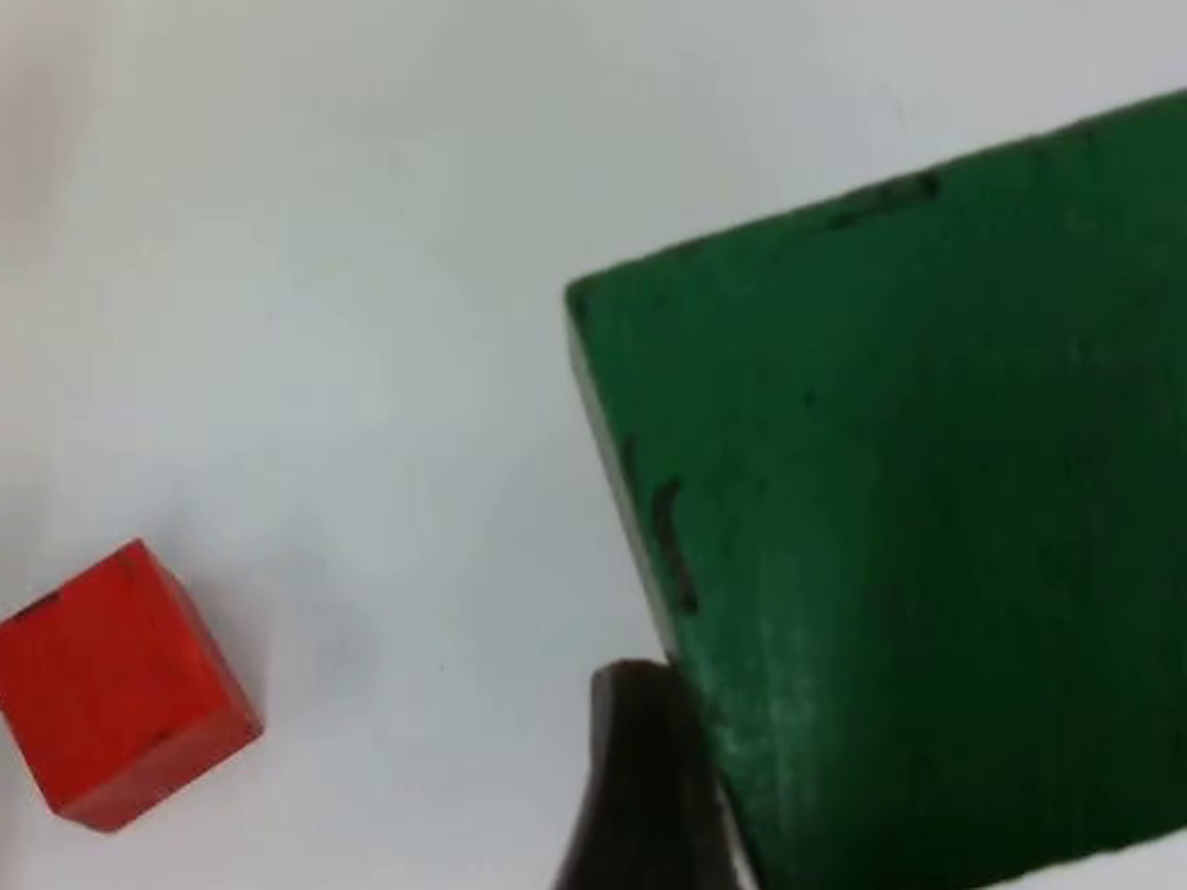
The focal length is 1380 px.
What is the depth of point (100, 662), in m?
0.346
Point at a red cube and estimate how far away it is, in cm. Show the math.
Position in the image: (116, 694)
Opposite edges: (52, 593), (173, 790)
Span in the image = √((173 − 52)² + (790 − 593)²) = 231 px
True span ≈ 6.3 cm
Depth = focal length × true span ÷ span in the image = 1380 × 6.3 ÷ 231 = 37.6 cm
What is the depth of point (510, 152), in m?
0.457
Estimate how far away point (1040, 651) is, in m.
0.097
